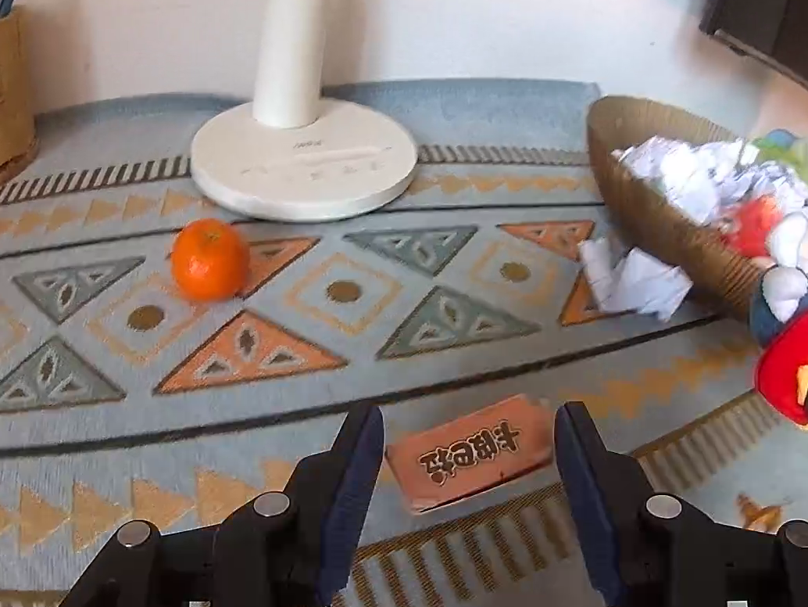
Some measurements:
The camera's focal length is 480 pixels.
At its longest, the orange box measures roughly 3.9 centimetres.
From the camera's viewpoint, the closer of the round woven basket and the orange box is the orange box.
